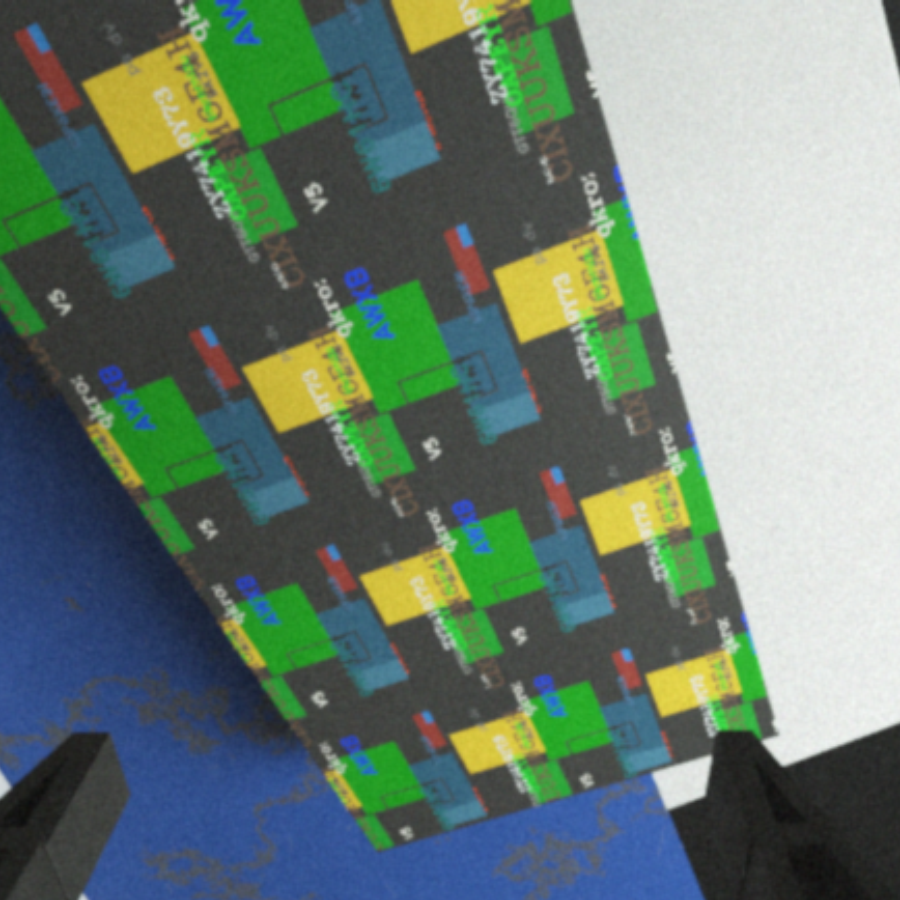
wrist-cam end effector alignment to the spot at (164, 3) (inches; count right and down as positive) = [-2, -4]
forward gap from the jaw tips along the approach axis to the spot at (164, 3) (inches) = 3
end effector approach offset of the box at pixel (357, 368) (inches) = 3
TCP to the spot at (511, 560) along tool axis (inches) = 3
required lateral move for the box at pixel (357, 368) = left
the spot at (511, 560) left-right relation to gripper = right
